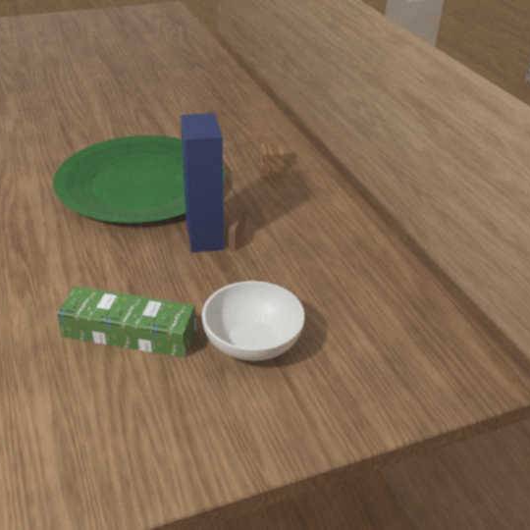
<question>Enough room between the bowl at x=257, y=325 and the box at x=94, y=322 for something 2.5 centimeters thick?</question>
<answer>no</answer>
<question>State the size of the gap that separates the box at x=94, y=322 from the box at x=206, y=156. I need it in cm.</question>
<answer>approximately 14.2 centimeters</answer>
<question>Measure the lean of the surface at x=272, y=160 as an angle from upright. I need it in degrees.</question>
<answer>approximately 0°</answer>
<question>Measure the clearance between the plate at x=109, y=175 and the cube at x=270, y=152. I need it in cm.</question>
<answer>approximately 6.2 centimeters</answer>
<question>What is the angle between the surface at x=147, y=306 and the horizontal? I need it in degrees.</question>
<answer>approximately 0°</answer>
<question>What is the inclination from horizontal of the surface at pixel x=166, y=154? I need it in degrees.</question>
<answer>approximately 16°</answer>
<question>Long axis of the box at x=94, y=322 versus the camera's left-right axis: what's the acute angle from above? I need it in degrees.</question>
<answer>approximately 11°</answer>
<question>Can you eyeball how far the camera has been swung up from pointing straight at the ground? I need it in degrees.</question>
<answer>approximately 52°</answer>
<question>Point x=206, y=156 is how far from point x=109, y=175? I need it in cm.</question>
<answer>approximately 29.4 centimeters</answer>
